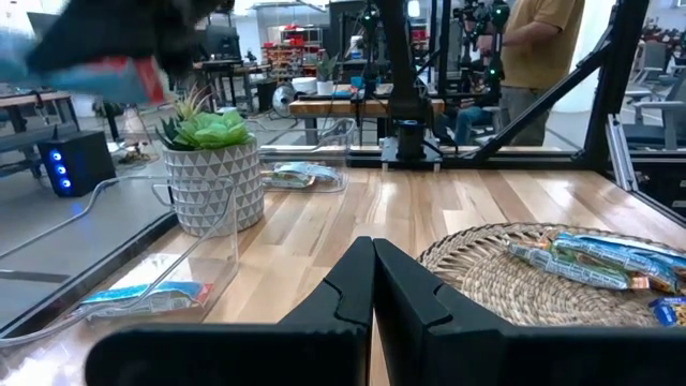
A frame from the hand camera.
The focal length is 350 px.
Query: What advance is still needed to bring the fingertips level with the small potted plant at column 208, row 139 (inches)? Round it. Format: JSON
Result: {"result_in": 14}
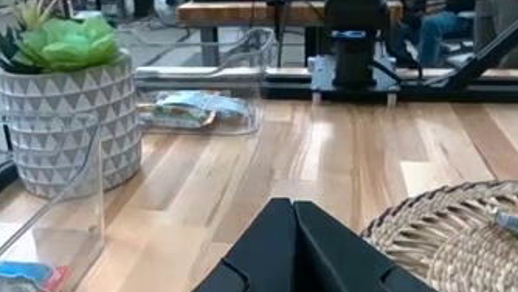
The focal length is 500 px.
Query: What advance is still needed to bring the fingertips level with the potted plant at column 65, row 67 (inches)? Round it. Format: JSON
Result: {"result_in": 14}
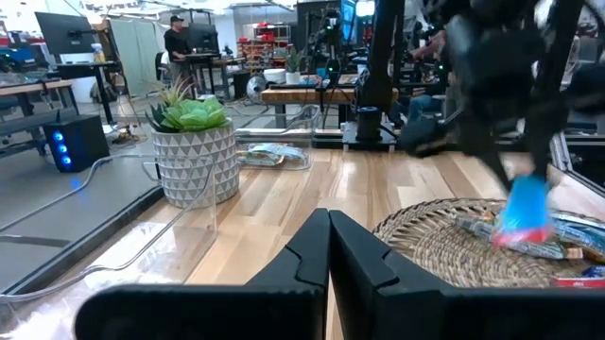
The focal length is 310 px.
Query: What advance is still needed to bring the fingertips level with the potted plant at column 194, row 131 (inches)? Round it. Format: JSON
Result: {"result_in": 14}
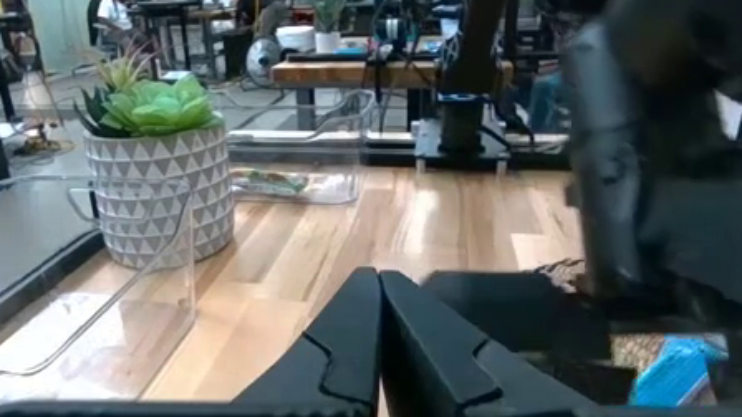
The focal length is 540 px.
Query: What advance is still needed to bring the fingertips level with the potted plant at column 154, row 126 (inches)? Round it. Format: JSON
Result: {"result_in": 14}
